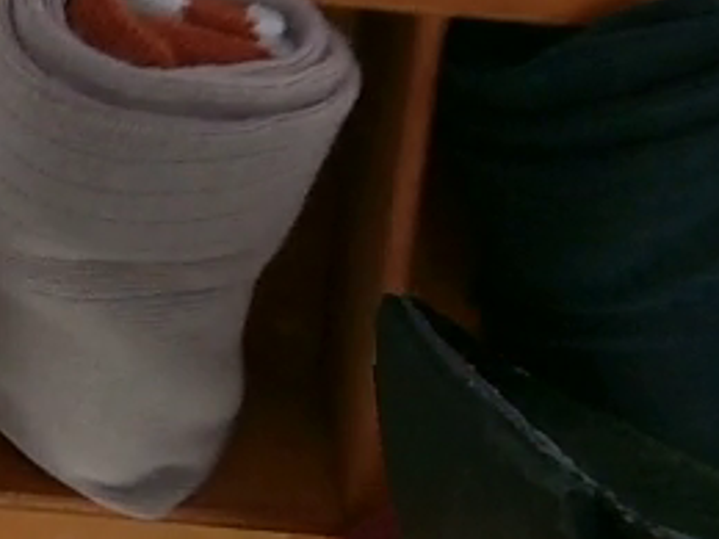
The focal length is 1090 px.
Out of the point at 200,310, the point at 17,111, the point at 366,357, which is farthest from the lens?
the point at 366,357

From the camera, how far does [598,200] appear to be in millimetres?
153

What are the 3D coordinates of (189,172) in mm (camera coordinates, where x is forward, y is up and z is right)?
(133, 12, -21)

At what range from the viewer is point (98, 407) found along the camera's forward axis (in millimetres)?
158

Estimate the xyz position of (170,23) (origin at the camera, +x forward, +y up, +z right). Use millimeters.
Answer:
(130, 30, -23)

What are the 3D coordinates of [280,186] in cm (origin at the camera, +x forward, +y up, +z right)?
(14.1, 1.1, -1.0)

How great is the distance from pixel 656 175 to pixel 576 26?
0.022 metres

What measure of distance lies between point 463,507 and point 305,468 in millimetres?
76

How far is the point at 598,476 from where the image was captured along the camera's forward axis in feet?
0.298

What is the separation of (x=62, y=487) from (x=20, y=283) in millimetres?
39

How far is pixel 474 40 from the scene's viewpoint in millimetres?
153

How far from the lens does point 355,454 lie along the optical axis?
0.175 metres

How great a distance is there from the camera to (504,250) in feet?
0.530

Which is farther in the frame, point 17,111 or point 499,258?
point 499,258

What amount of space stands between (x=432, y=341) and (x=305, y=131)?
0.031 meters

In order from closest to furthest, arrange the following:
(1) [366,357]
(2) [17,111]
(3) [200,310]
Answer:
1. (2) [17,111]
2. (3) [200,310]
3. (1) [366,357]

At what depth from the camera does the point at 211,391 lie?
162 millimetres

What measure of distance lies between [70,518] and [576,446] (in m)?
0.150

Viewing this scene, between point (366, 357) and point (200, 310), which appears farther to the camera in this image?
point (366, 357)

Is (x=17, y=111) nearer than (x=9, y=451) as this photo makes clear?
Yes

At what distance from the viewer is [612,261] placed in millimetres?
158

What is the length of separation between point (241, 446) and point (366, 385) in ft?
0.090

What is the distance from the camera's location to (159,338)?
15.1 cm
